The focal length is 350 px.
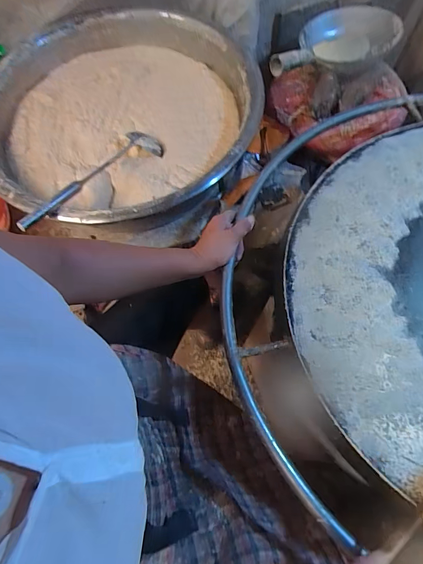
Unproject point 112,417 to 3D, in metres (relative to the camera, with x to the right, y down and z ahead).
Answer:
(-0.086, 0.117, 0.304)

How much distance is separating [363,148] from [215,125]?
13.09 inches

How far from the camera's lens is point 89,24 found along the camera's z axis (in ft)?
2.82

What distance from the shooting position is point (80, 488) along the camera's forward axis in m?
0.25

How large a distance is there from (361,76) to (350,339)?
2.223 feet

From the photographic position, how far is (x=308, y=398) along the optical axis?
0.91m

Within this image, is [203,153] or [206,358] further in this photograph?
[206,358]

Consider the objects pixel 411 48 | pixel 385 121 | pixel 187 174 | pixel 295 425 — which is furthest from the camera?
pixel 411 48

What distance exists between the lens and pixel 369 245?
533mm

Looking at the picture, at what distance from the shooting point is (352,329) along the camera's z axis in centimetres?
48.5

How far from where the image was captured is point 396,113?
0.79 meters

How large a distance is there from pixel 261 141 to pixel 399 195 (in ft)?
1.47

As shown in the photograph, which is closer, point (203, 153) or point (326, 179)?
point (326, 179)

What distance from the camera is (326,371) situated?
0.47 m

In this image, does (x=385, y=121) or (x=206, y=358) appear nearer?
(x=385, y=121)

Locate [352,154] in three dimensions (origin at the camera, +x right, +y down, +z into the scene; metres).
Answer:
(0.244, -0.221, 0.608)

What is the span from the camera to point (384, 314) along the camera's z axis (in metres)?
0.49

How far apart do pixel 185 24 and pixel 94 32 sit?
231 mm

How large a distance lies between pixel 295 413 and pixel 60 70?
1.05 metres

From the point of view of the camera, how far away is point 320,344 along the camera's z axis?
0.48 meters

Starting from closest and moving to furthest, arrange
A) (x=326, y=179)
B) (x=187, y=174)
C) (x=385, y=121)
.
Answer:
(x=326, y=179) → (x=187, y=174) → (x=385, y=121)

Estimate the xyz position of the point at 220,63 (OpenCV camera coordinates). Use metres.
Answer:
(0.021, -0.521, 0.837)

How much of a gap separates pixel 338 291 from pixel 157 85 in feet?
2.25
